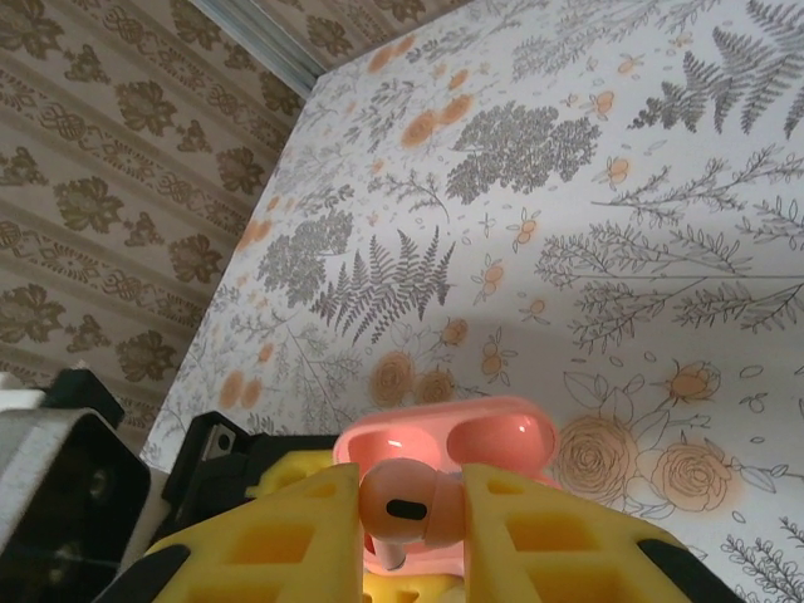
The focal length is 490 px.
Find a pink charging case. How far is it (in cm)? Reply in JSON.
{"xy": [504, 432], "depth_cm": 12.9}
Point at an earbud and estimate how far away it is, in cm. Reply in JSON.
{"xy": [411, 503], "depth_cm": 8.4}
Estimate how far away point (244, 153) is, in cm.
69.8
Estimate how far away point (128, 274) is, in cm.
60.7
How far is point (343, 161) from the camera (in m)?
0.523
